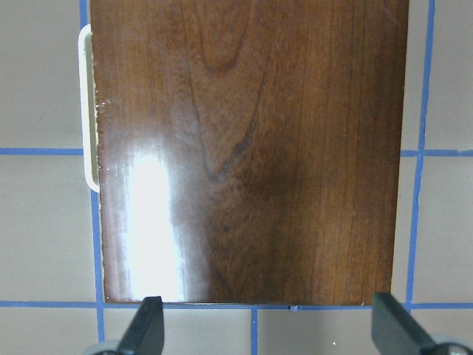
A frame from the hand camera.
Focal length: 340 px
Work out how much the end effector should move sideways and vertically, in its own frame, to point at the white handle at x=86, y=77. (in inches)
6.9 to the left, 5.6 up
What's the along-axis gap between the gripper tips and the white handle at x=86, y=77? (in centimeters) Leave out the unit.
21.8
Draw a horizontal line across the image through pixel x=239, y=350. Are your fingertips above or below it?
above
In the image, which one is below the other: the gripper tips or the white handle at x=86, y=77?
the gripper tips
